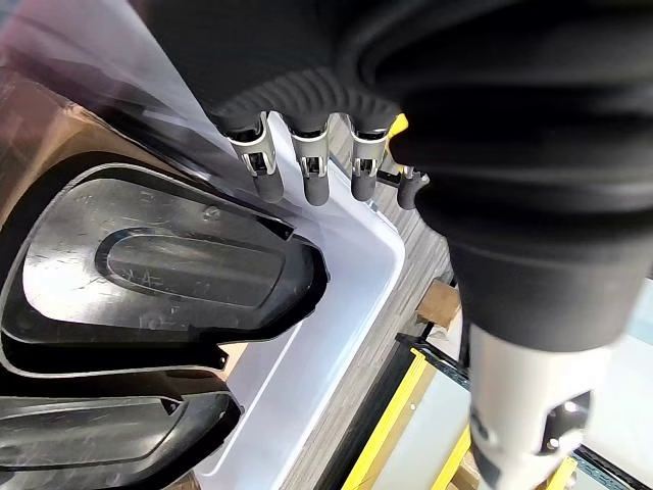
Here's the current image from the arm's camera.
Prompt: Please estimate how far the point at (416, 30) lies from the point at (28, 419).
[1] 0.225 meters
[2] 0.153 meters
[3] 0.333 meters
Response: 3

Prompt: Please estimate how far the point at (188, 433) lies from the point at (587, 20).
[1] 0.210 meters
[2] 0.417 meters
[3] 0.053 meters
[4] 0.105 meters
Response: 2

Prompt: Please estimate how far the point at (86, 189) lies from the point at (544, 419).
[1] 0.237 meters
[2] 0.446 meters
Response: 1

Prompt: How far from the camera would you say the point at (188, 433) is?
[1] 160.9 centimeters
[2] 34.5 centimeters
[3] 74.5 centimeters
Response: 2

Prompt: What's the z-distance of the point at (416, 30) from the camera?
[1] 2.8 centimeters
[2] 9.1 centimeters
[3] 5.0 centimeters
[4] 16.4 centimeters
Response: 3

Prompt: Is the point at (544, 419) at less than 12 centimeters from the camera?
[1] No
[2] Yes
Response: 2

